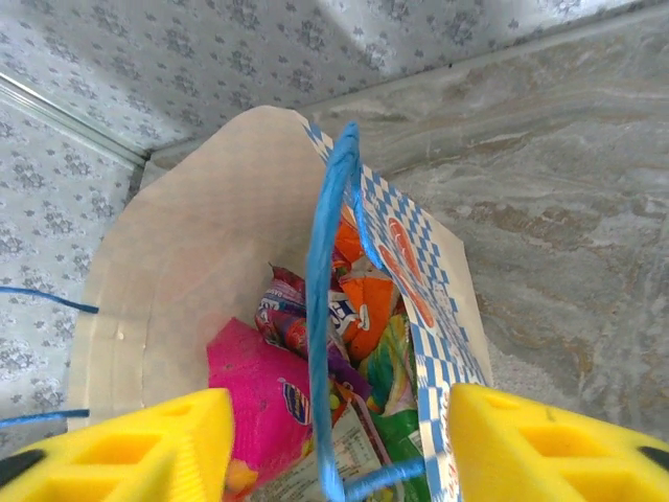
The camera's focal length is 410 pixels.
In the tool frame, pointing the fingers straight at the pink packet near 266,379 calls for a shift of 4.5 centimetres to the left and 11.3 centimetres down.
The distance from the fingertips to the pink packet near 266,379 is 18.0 centimetres.
